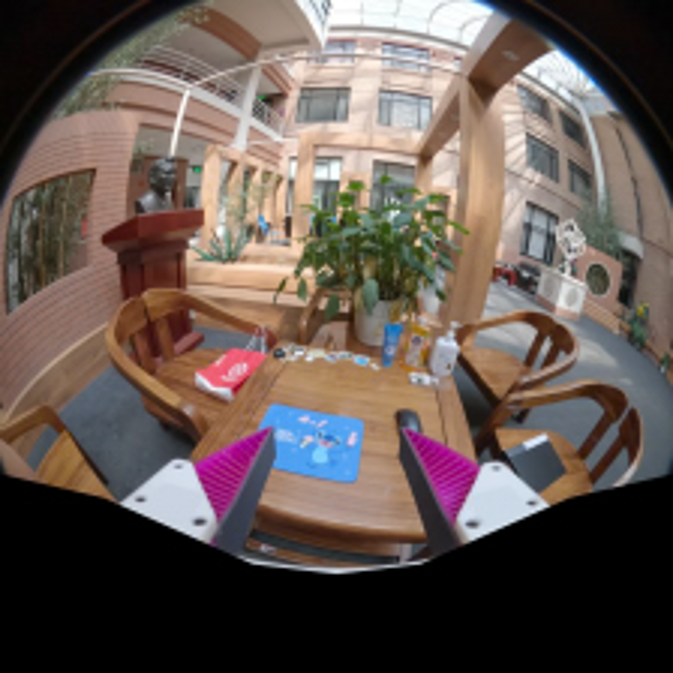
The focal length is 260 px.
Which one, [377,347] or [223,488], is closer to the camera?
[223,488]

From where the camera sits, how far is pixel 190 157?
546.4 centimetres

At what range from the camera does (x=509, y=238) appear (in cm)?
652.7

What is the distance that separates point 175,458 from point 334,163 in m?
7.750

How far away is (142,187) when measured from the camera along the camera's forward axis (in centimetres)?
388.8

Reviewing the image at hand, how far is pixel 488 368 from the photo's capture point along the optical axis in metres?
1.313

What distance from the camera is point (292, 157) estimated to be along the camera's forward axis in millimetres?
6669

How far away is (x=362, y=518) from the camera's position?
1.379ft

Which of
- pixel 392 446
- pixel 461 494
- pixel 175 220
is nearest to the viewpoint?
pixel 461 494

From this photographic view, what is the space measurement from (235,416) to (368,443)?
0.351 metres

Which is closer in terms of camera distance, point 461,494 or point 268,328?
point 461,494

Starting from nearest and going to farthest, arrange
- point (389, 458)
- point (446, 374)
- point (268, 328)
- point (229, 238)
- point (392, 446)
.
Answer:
point (389, 458), point (392, 446), point (446, 374), point (268, 328), point (229, 238)

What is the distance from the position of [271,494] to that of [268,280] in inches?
86.99

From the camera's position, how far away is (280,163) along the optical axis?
6790 mm

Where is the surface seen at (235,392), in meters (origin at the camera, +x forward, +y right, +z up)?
(0.936, -0.384, -0.215)

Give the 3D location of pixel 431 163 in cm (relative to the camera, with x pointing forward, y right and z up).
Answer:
(396.3, 179.1, 326.5)

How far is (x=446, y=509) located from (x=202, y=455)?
59.4cm

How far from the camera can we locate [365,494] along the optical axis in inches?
18.73

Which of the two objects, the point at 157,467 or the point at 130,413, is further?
the point at 130,413

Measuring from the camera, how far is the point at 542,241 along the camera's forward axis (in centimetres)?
617.5

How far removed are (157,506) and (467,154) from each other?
2194 millimetres

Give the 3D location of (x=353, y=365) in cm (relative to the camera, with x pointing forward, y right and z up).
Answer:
(93.5, 5.8, -10.5)

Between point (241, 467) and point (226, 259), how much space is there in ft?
11.404
